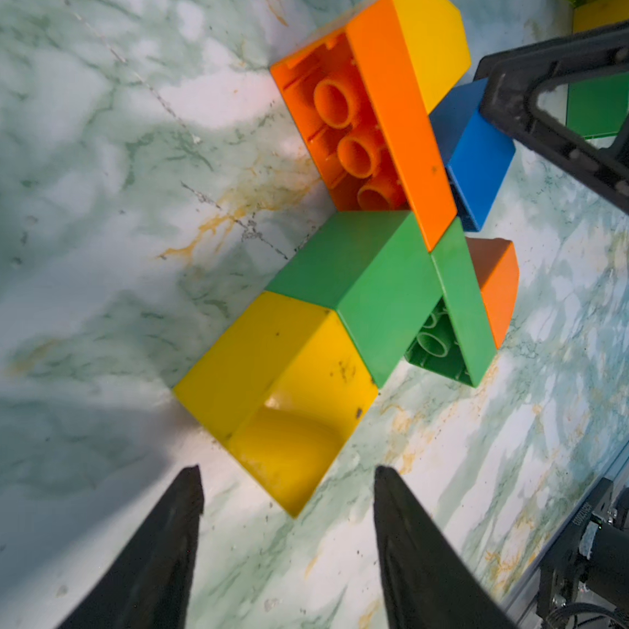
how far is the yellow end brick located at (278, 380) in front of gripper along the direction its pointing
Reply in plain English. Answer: Something like 0.6 cm.
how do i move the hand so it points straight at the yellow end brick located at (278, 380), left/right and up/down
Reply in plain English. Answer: Adjust 0.0 cm to the left and 2.9 cm up.
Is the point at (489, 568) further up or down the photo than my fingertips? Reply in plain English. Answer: The point at (489, 568) is further down in the photo.
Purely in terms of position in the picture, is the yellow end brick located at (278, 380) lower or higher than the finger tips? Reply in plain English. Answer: In the picture, the yellow end brick located at (278, 380) appears higher than the finger tips.
